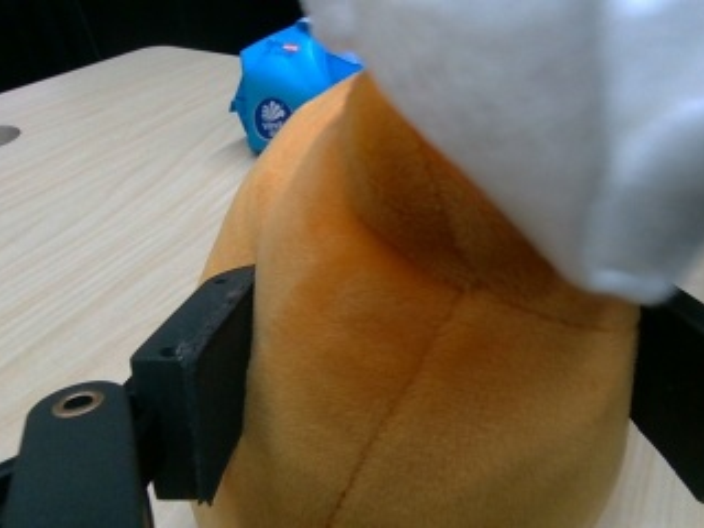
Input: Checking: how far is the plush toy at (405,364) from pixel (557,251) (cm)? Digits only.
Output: 2.3
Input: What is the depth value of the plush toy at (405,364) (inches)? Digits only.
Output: 2.4
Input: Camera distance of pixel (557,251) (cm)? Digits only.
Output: 5.6
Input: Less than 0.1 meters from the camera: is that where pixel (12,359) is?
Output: no
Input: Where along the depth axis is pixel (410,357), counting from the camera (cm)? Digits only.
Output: 6.0
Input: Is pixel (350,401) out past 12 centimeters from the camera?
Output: no
